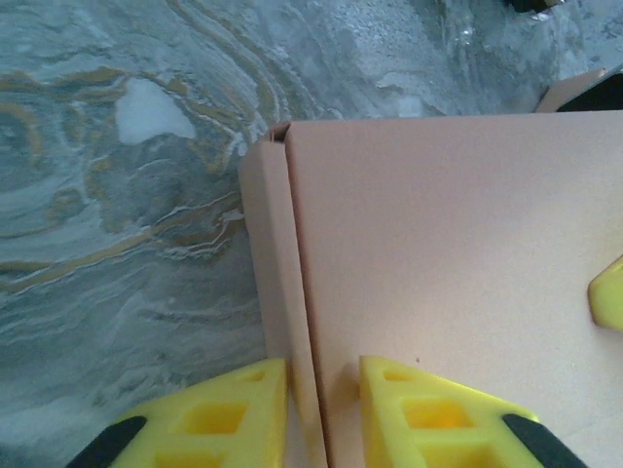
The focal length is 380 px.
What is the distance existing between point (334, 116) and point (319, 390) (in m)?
0.106

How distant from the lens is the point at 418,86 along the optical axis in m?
0.202

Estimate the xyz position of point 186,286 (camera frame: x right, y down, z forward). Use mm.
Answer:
(-37, 15, 108)

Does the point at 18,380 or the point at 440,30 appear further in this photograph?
the point at 440,30

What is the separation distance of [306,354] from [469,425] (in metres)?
0.043

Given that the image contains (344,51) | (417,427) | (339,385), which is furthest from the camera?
(344,51)

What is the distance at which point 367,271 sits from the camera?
103mm

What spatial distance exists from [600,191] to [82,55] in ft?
0.572

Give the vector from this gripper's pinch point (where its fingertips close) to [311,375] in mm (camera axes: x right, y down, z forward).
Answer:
(-3, 0, 2)

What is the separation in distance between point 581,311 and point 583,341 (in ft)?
0.035

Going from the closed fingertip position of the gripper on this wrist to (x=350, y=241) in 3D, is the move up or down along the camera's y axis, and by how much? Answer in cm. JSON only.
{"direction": "up", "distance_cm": 3.3}

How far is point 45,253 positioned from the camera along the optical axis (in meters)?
0.086

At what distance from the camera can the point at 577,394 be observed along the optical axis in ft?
0.437

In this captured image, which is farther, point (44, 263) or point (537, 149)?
point (537, 149)

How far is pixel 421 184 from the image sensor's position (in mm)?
111

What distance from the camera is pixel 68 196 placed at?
0.296ft

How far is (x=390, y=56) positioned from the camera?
18.6 cm

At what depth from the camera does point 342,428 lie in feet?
0.313

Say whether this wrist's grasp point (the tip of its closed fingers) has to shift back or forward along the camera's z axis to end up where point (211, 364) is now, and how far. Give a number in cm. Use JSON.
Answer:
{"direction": "forward", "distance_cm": 1.9}

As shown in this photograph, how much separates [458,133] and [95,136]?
0.103m

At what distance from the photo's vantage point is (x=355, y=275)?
3.98 inches

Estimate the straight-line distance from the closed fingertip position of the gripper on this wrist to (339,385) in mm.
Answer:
6

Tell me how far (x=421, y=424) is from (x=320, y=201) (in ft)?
0.179

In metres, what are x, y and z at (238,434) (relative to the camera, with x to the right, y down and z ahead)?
(-0.012, 0.031, 0.059)

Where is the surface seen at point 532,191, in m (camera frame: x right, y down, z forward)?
(0.074, -0.015, 0.129)

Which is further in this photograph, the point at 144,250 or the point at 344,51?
the point at 344,51

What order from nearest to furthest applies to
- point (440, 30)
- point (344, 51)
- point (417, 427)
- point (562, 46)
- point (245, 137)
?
point (417, 427)
point (245, 137)
point (344, 51)
point (440, 30)
point (562, 46)
